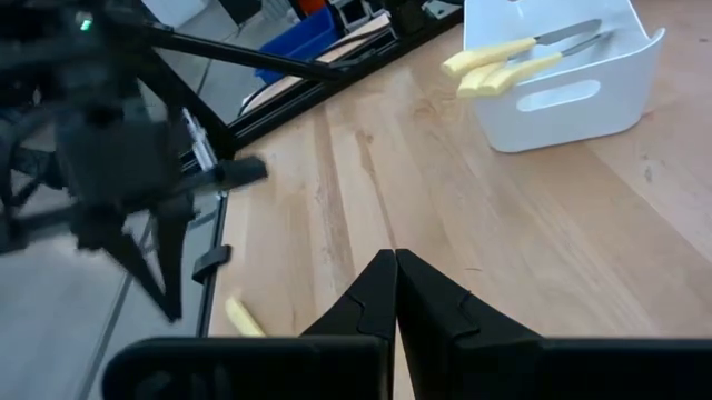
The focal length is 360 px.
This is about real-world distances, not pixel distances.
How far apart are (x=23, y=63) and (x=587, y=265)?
38.0cm

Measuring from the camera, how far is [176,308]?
0.829 ft

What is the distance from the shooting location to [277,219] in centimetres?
44.9

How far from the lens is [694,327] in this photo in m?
0.213

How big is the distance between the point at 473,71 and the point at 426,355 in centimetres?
27.9

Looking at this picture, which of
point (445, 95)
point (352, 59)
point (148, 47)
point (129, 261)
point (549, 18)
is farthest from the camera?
point (352, 59)

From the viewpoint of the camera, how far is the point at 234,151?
1.987 ft

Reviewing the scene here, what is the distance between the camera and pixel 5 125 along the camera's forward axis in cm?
20.5

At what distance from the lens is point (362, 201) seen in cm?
39.6

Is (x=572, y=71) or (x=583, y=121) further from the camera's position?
(x=583, y=121)

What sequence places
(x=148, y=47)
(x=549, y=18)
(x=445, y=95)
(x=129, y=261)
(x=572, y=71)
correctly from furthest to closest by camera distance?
(x=148, y=47)
(x=445, y=95)
(x=549, y=18)
(x=572, y=71)
(x=129, y=261)

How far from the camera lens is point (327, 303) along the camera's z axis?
0.346 metres

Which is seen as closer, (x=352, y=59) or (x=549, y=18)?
(x=549, y=18)

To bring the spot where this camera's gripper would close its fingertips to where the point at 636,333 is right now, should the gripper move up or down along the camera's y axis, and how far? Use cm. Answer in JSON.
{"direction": "down", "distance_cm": 6.3}

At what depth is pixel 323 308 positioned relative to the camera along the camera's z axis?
0.345 m

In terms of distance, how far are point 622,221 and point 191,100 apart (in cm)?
55.8

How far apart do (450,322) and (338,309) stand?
0.067 ft

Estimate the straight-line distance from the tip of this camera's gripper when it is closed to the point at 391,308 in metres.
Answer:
0.041

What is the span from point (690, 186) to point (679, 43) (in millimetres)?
159

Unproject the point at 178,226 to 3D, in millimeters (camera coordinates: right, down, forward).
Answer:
(-123, 16, 247)

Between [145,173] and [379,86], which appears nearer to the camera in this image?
[145,173]

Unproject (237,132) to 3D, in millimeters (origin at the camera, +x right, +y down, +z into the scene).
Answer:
(-203, -120, 610)

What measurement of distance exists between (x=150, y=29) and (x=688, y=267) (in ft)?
1.979

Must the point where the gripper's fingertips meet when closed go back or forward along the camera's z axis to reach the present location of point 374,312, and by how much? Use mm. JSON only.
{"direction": "back", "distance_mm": 43}

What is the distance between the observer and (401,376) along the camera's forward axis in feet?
0.908

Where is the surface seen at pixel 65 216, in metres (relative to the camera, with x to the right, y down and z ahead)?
(-0.175, 0.008, 0.214)

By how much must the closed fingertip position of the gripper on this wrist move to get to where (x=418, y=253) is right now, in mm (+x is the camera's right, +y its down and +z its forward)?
(44, 27, 215)
